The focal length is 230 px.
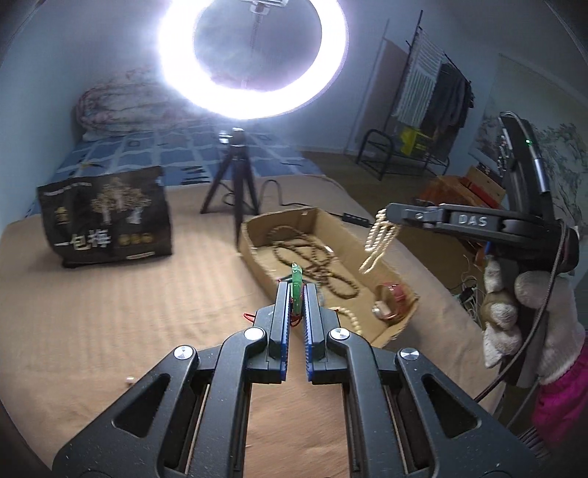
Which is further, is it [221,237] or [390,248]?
[390,248]

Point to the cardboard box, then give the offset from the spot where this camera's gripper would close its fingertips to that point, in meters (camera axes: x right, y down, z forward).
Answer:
(254, 232), offset (-0.066, -0.036, 0.235)

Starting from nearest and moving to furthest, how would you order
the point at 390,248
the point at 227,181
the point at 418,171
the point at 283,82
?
the point at 283,82 → the point at 390,248 → the point at 227,181 → the point at 418,171

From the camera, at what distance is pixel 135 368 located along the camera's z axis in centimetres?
18.1

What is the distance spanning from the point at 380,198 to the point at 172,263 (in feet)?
4.86

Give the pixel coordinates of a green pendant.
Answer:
(295, 277)

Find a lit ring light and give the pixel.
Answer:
[254,55]

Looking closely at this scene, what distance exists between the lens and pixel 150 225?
0.28 meters

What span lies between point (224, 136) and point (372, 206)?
124.6 centimetres

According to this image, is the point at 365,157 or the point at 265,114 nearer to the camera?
the point at 265,114

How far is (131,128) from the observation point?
73.0 cm

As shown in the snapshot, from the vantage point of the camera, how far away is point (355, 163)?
199.3 cm

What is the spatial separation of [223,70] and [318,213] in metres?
0.30

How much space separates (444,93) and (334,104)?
113.1 centimetres

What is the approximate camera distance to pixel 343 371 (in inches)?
2.62

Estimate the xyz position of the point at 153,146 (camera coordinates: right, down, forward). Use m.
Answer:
(-0.515, -0.313, 0.669)

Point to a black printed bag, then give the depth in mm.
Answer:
(107, 217), 247 mm

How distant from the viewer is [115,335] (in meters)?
0.20

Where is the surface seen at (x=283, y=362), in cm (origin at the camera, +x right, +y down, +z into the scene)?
(-0.4, 4.6, 7.1)

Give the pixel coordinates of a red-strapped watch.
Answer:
[390, 300]

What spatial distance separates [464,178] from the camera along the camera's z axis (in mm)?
1486

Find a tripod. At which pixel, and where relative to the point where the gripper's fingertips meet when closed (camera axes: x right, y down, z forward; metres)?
(235, 184), offset (-0.095, -0.113, 0.222)

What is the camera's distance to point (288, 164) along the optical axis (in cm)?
75.7
